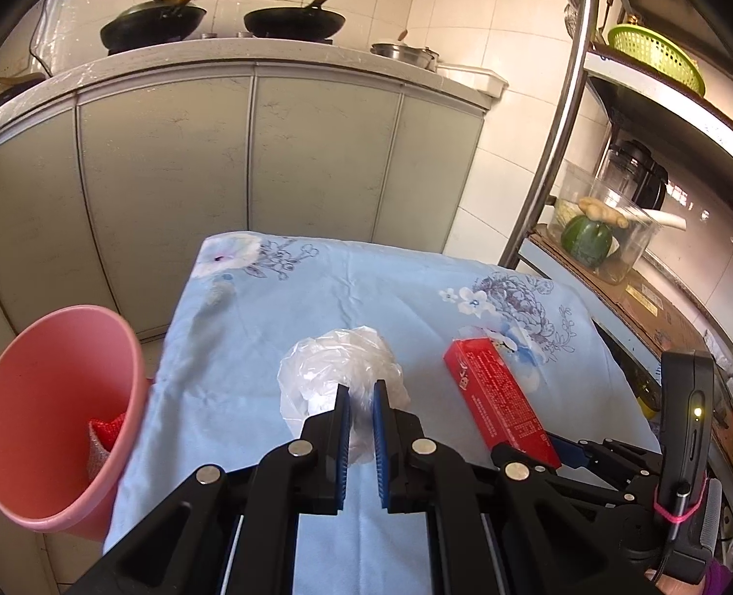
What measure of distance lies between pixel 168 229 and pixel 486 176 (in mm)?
995

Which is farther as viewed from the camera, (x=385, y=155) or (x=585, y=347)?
(x=385, y=155)

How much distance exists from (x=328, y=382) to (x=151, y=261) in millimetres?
703

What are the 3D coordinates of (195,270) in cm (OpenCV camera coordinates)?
(-18.6, -3.2, 28.9)

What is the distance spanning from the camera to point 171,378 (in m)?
0.175

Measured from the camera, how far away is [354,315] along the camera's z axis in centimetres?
28.2

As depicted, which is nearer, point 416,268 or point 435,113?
point 416,268

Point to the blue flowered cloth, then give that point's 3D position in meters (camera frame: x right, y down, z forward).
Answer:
(267, 326), at (-0.085, 0.025, 0.250)

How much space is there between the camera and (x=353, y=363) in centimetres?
12.3

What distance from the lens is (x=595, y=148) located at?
0.586m

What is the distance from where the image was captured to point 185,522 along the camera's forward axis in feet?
0.151

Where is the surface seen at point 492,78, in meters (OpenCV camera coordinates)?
(0.397, -0.703, 0.701)

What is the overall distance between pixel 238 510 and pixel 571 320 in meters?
0.428

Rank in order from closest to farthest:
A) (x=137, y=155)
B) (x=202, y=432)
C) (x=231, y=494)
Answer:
(x=231, y=494)
(x=202, y=432)
(x=137, y=155)

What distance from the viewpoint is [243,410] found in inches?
7.23

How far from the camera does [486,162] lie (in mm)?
929

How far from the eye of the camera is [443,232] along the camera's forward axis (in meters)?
1.140

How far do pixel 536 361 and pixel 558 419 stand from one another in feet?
0.240

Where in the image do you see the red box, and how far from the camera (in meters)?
(501, 399), 0.202 meters
